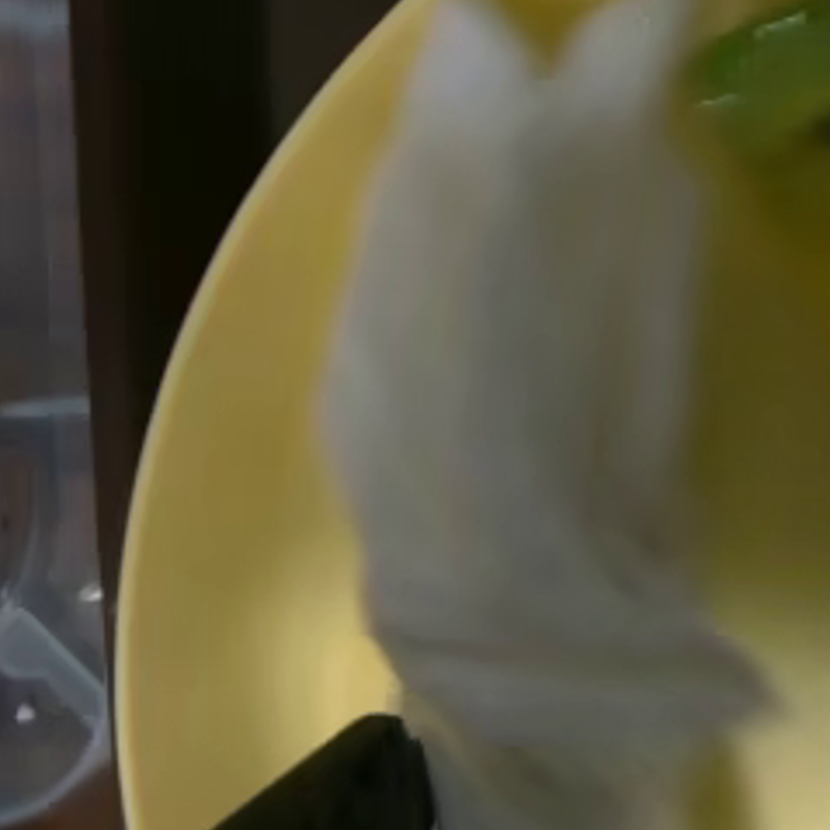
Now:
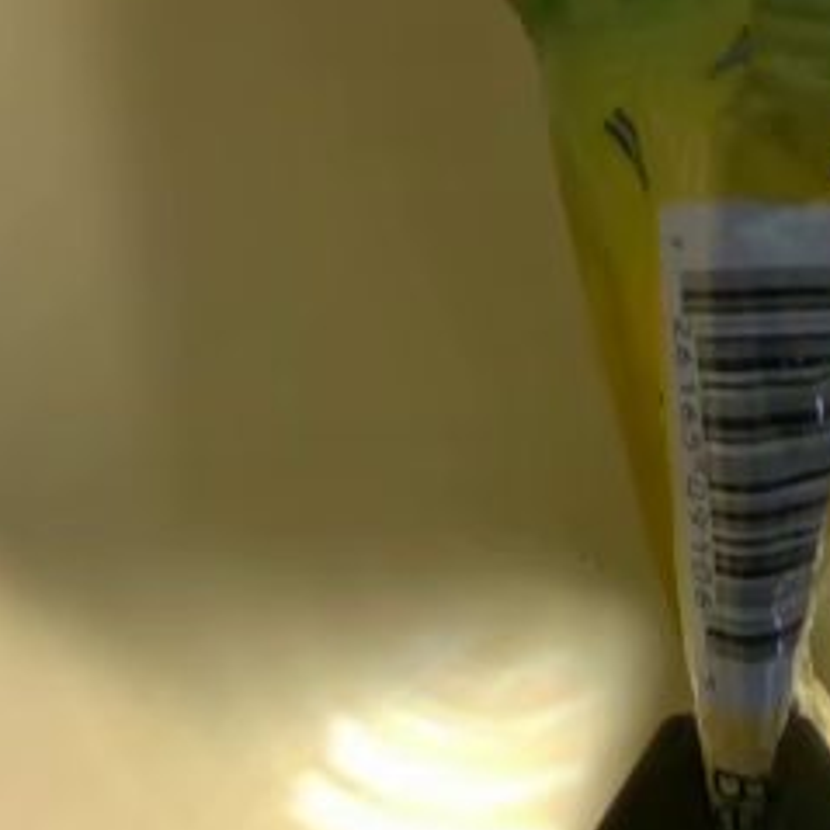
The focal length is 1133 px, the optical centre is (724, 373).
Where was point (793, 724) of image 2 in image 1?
on the gripper
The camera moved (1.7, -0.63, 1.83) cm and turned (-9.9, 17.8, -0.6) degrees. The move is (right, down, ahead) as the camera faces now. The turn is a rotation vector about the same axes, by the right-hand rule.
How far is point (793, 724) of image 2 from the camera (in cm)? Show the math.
Match in image 1: it moves with the camera, so can't triangulate
Depth: about 8.7 cm
